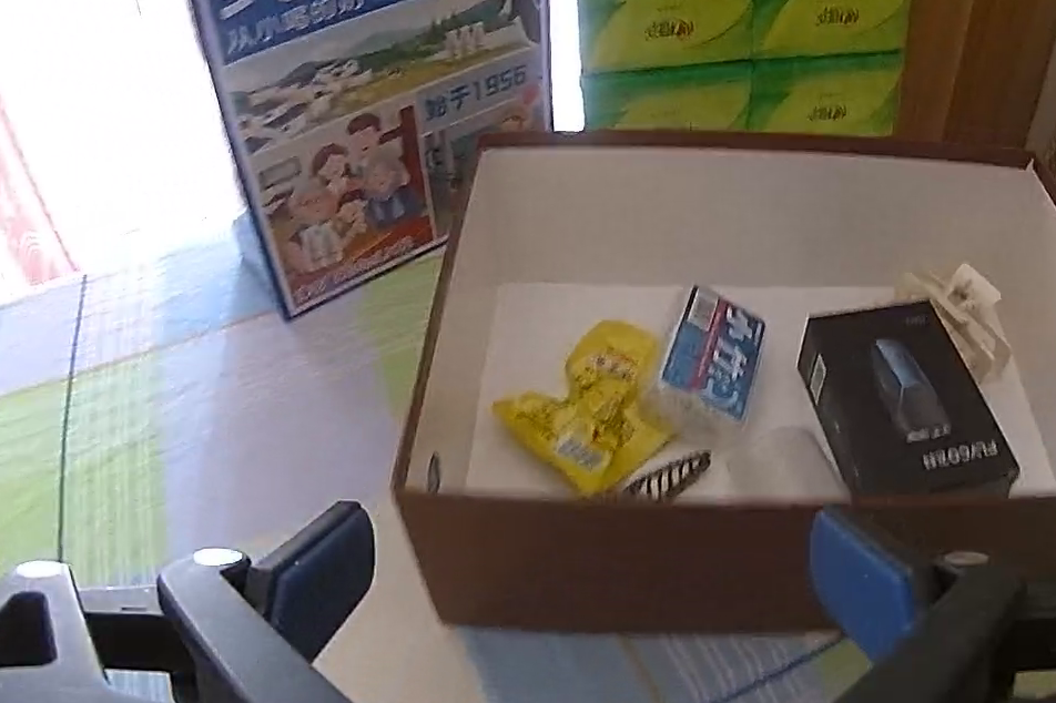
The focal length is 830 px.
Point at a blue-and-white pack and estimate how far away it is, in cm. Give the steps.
Position in the image: (706, 380)
Endpoints: (666, 349), (752, 384)
Size in pixels = √((752 − 666)² + (384 − 349)²) = 93 px
Actual size ≈ 5.2 cm
Depth = focal length × actual size / size in pixels = 830 × 5.2 / 93 = 46.4 cm
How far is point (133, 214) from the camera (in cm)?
138.3
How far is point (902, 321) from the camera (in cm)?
45.2
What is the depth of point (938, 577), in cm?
9.9
